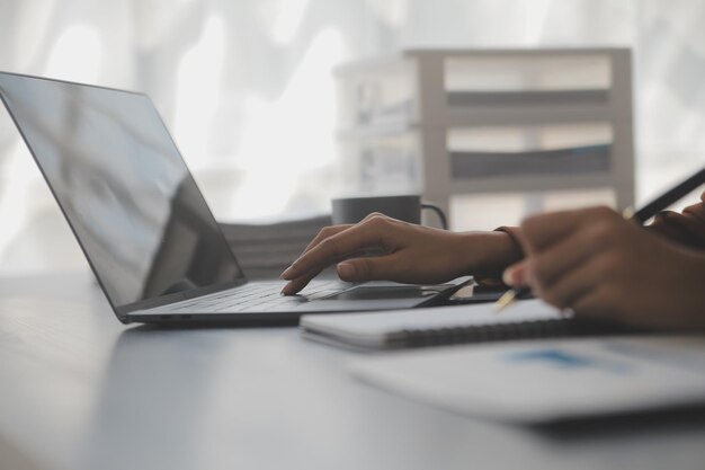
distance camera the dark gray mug Around 145.5 centimeters.
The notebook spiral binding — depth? Its depth is about 89.9 centimeters.
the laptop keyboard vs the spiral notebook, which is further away I'd go with the laptop keyboard.
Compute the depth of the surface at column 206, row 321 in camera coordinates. Around 113.2 centimeters.
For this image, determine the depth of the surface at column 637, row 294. About 86.4 centimeters from the camera.
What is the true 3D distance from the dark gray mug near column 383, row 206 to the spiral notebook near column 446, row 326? Close to 54.5 centimeters.
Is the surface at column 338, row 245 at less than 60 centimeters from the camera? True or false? False.
